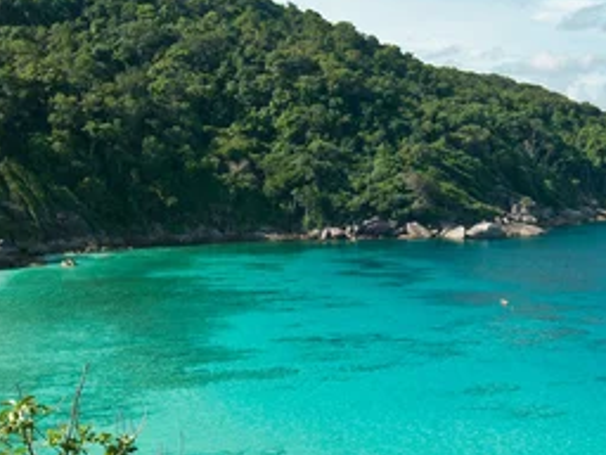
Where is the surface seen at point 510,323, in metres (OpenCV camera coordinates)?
(12.99, 6.02, 50.50)

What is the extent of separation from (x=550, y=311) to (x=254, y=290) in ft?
73.2

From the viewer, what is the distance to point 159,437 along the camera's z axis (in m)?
30.8

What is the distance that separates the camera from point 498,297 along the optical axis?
59.5 metres

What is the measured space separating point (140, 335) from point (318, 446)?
70.0 feet

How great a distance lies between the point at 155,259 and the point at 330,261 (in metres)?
16.1

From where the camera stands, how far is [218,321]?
5262 cm

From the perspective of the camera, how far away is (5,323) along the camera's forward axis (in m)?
51.4

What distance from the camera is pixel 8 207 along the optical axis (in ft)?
264

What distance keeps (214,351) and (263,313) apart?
1003 centimetres

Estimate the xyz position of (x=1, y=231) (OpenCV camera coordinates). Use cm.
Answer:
(-2552, 32, 7737)

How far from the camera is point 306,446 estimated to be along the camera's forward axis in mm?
29791

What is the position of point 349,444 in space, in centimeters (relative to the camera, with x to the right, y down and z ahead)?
(174, 780, 2995)

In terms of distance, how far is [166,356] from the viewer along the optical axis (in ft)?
144

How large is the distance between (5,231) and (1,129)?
504 inches

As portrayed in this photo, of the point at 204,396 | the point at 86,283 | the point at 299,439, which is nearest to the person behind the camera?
the point at 299,439

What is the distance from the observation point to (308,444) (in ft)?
98.6

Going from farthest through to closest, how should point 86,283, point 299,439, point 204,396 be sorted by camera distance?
point 86,283 > point 204,396 > point 299,439

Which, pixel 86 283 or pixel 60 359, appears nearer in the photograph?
pixel 60 359

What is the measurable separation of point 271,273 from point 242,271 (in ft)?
9.22

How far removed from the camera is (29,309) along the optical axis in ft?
183

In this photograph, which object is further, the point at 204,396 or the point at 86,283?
the point at 86,283
